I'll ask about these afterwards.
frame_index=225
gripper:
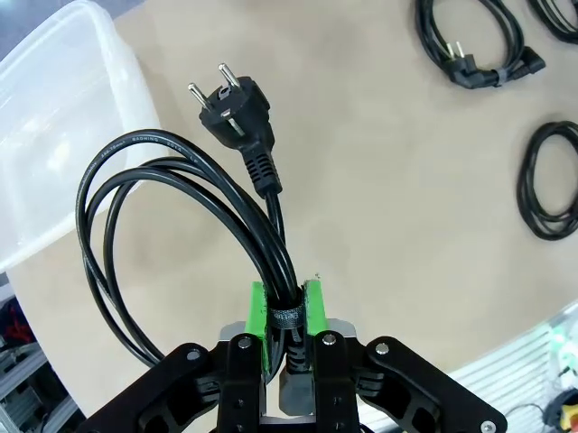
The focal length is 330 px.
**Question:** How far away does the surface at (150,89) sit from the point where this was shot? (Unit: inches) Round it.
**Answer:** 13 inches.

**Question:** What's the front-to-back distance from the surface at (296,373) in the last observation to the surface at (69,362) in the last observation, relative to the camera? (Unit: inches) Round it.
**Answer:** 11 inches.

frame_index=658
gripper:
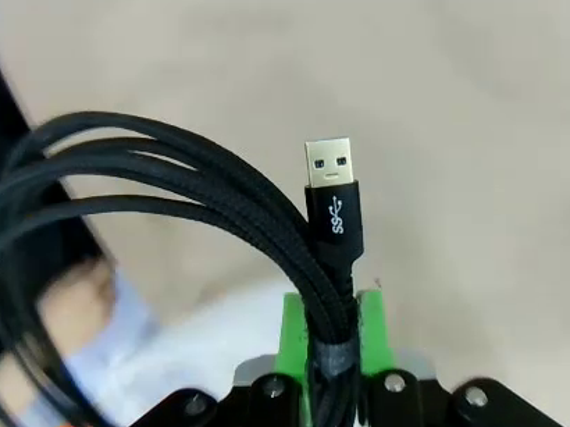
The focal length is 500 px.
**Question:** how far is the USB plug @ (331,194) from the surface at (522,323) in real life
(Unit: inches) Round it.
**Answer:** 12 inches.

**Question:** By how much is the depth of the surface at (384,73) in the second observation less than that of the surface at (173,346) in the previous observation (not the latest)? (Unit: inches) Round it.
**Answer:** 3 inches.

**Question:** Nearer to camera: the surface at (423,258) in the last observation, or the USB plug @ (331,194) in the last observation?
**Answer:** The USB plug @ (331,194) in the last observation.

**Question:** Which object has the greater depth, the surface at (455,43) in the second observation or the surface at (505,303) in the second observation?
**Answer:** The surface at (505,303) in the second observation.

